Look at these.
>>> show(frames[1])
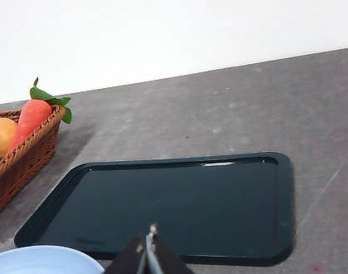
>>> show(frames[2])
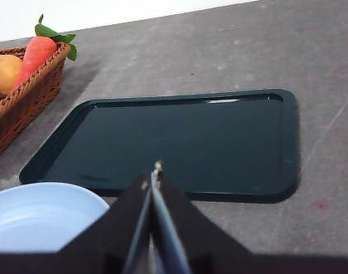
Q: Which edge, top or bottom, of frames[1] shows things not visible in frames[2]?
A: Top.
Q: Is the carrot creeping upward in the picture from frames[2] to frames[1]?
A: No.
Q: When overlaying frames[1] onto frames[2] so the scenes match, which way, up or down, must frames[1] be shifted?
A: Up.
